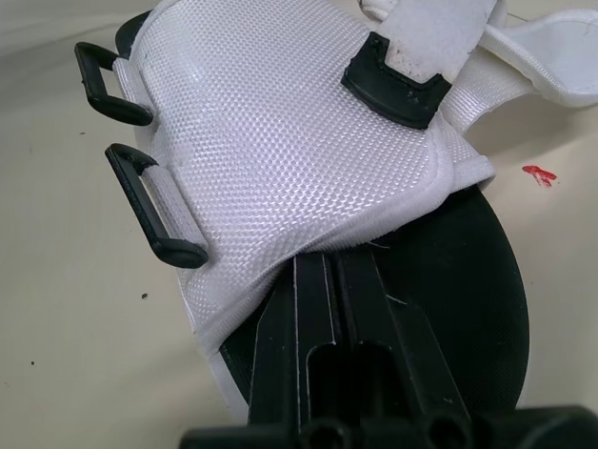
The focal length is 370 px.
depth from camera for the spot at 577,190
approx. 13.8 cm
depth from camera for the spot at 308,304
approx. 6.7 cm
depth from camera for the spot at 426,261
approx. 9.5 cm
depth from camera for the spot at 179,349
approx. 10.3 cm
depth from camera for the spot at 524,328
approx. 9.3 cm
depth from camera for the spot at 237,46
approx. 10.2 cm
